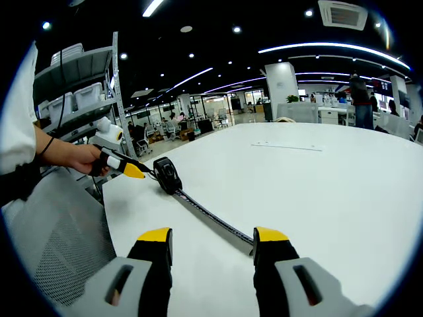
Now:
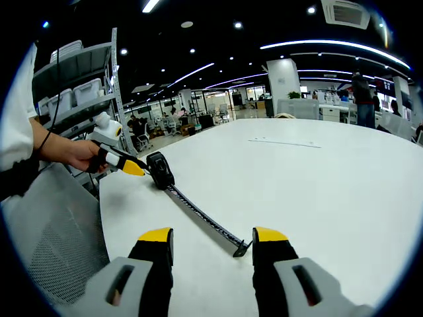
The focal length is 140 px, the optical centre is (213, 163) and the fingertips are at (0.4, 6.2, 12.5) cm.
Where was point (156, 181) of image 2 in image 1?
[164, 186]
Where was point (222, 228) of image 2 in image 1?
[237, 230]
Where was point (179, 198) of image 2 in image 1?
[189, 202]
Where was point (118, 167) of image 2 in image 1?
[119, 170]
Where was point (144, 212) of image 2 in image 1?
[152, 216]
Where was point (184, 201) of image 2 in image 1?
[195, 205]
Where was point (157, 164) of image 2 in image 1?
[165, 169]
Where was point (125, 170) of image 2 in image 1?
[126, 173]
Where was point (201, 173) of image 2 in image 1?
[209, 177]
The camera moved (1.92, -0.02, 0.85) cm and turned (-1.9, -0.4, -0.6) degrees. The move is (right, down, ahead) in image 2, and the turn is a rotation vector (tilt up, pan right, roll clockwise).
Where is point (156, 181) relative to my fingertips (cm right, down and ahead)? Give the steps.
Same point in image 1: (164, 186)
Lens distortion: small
With the camera's turn undone = (164, 186) rotated by (1.9, 0.4, 0.6) degrees = (165, 181)
Parallax in x = 165 - 156 = 9 px, too small to triangulate
Depth by eye: about 32.9 cm
Right of the camera: about -14.2 cm
Down from the camera: about 4.6 cm
From the fingertips = (right, down, depth) - fingertips = (-14.2, 4.6, 32.9) - (0.4, 6.2, 12.5) = (-14.6, -1.6, 20.4) cm
Between the fingers? no
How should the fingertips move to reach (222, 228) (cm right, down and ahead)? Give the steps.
Same point in image 1: (237, 230)
Lens distortion: too large to triangulate
Depth by eye: about 18.2 cm
Right of the camera: about 1.2 cm
Down from the camera: about 9.1 cm
From the fingertips = (right, down, depth) - fingertips = (1.2, 9.1, 18.2) - (0.4, 6.2, 12.5) = (0.8, 2.9, 5.7) cm
Between the fingers? no
